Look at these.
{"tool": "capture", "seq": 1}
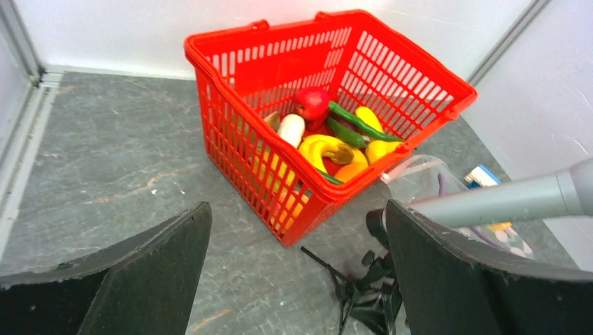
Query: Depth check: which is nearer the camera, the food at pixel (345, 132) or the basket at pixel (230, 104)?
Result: The basket
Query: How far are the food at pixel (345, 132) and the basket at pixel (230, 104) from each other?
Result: 34.3 centimetres
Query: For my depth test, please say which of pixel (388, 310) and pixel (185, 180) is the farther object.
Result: Pixel (185, 180)
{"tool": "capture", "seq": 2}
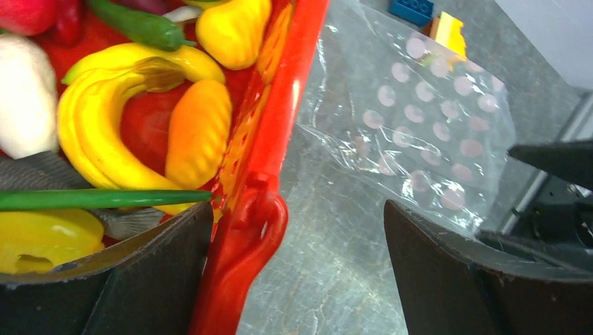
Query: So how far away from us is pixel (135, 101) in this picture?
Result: 28.4 centimetres
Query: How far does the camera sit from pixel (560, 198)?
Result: 46.3 centimetres
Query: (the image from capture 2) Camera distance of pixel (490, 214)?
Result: 43.8 centimetres
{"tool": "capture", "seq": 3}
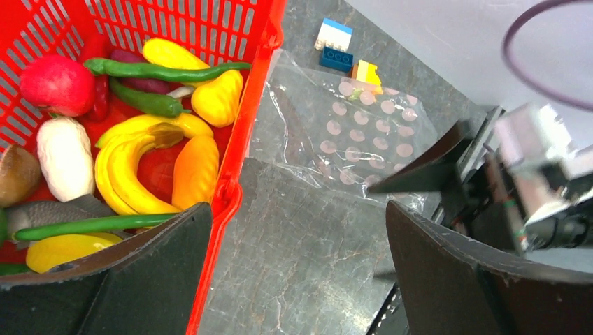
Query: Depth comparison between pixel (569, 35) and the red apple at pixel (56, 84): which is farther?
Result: Pixel (569, 35)
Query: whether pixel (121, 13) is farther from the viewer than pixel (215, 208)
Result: Yes
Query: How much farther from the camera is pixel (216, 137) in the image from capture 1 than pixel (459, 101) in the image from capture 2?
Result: 12.3 centimetres
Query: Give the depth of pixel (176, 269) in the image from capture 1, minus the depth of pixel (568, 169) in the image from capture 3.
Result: -5.3 centimetres
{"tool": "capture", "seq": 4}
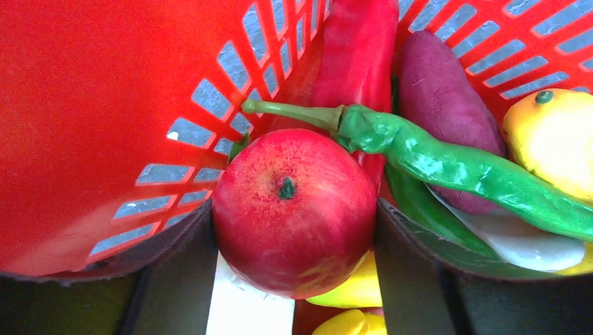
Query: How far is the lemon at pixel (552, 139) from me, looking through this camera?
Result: 13.8 centimetres
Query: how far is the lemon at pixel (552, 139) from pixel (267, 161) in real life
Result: 13.1 centimetres
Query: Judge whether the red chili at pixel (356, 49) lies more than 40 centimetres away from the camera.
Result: No
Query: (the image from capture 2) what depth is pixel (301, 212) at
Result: 36.3 centimetres
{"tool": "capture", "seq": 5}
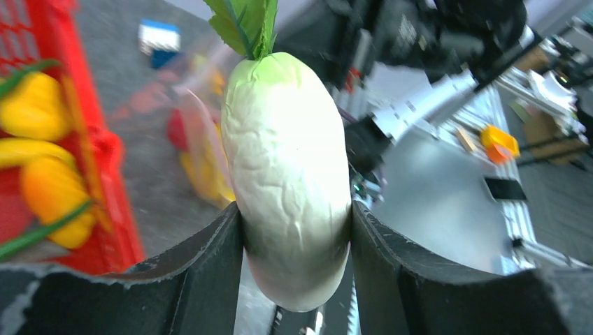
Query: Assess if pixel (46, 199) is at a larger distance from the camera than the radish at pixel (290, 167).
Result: Yes
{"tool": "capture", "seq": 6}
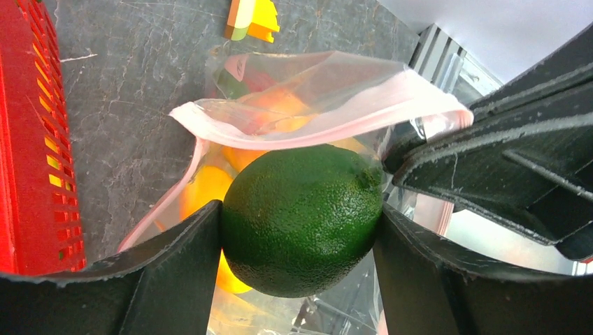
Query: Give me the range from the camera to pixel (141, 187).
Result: 34.3 centimetres
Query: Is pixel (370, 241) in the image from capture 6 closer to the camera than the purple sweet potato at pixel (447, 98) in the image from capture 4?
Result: Yes
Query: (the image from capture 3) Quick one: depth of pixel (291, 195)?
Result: 48.4 centimetres
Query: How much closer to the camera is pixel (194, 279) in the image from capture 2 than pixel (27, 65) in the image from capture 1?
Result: 49.3 centimetres
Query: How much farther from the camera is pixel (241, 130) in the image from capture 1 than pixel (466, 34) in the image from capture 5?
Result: 17.4 centimetres
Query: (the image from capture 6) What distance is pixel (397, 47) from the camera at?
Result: 51.8 centimetres
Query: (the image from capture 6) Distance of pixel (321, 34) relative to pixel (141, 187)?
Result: 33.4 centimetres
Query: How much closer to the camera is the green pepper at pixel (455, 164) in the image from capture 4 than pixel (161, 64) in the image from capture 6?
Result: 22.8 centimetres
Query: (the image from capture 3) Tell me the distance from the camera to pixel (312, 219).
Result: 47.8 centimetres
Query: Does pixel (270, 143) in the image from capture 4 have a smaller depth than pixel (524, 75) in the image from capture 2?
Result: Yes
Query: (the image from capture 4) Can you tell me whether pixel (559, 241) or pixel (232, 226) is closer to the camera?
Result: Pixel (232, 226)
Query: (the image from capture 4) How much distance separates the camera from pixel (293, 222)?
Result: 11.0 centimetres
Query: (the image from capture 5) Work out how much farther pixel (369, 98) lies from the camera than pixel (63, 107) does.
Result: 37.5 centimetres
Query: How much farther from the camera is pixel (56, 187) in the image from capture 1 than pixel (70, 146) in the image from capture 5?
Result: 7.0 centimetres
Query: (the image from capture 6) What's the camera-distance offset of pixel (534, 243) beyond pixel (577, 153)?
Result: 46.7 centimetres
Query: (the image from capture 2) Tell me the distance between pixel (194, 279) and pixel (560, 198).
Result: 56.1 centimetres
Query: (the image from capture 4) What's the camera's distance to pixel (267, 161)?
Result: 11.5 centimetres
